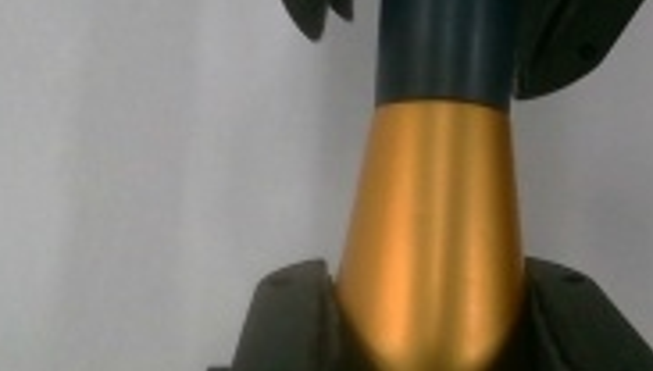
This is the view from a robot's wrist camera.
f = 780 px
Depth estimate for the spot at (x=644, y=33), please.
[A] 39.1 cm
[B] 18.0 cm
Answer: B
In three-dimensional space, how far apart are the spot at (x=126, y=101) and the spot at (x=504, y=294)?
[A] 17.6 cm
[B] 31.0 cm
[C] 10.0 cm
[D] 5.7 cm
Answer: C
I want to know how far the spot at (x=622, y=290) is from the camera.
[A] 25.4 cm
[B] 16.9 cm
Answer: B
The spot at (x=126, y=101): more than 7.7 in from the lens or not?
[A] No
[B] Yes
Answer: A
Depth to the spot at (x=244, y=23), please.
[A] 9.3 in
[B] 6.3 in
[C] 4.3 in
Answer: B
